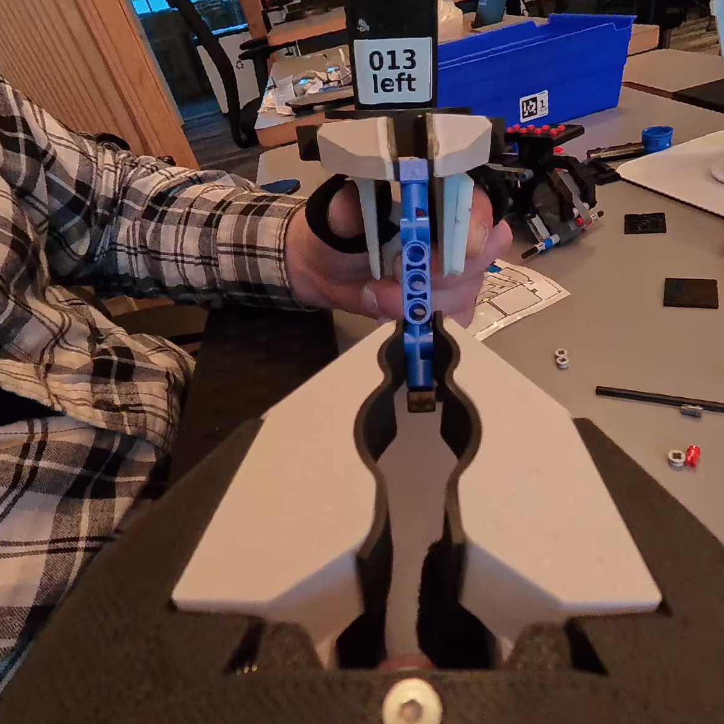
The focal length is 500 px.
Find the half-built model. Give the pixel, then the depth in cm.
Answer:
(550, 186), 37.2 cm

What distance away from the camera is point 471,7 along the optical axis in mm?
3392

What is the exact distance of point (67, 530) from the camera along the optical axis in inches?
8.79

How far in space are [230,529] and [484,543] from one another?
0.04 metres

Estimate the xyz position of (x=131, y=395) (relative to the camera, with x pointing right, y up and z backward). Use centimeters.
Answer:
(-11.6, -1.8, -27.3)

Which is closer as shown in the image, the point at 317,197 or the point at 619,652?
the point at 619,652

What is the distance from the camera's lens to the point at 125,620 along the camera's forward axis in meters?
0.06

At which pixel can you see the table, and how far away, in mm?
(660,340), 286 mm

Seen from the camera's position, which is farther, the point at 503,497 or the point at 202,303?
the point at 202,303

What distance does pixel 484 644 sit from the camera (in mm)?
185

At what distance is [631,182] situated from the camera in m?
0.46

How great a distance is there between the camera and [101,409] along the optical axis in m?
0.25

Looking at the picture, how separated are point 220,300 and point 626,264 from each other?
0.32 m

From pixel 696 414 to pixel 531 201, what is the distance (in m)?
0.24

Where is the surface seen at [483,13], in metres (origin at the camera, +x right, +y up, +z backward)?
(0.380, 1.058, -1.490)

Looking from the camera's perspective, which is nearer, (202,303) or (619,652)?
(619,652)

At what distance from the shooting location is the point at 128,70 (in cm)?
76.5

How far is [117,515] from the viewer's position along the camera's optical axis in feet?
0.80

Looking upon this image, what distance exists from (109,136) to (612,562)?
79.8cm
